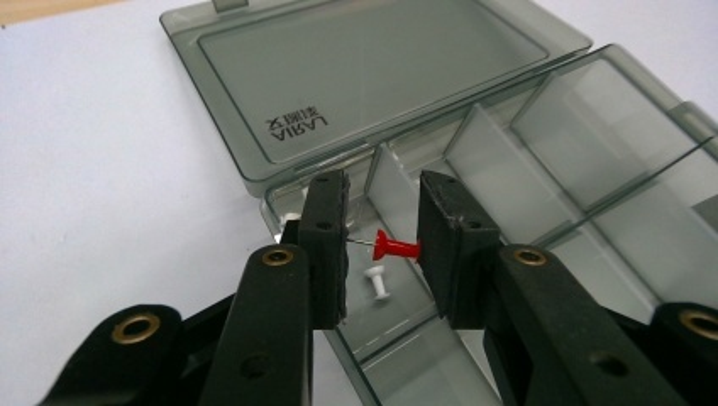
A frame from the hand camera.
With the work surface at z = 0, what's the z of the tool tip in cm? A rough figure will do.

6

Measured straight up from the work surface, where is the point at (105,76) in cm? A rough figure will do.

0

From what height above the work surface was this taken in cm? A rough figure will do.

16

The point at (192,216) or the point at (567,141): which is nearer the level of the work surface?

point at (192,216)

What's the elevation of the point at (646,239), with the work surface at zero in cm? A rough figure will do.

2

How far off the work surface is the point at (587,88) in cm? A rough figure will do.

2

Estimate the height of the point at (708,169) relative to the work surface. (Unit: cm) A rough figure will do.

3

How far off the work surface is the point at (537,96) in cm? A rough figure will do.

3

